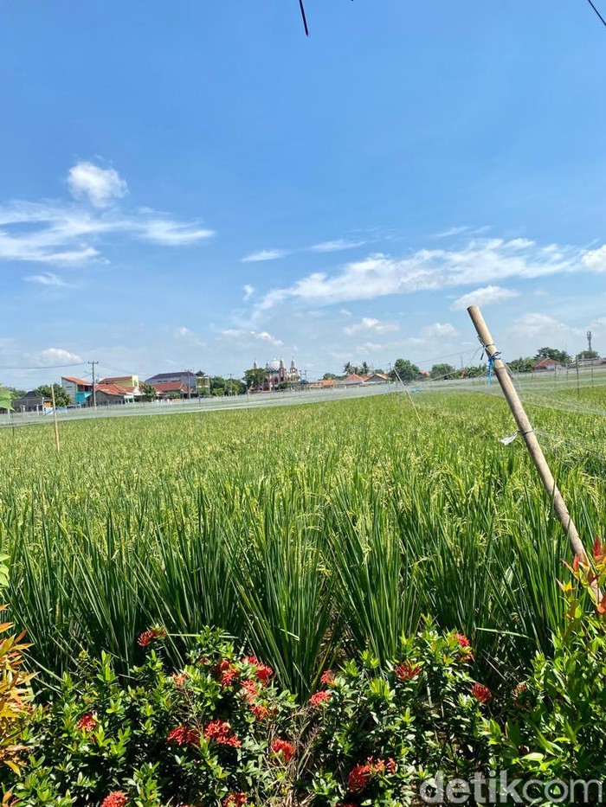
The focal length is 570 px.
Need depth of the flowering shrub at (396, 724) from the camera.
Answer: 203 centimetres
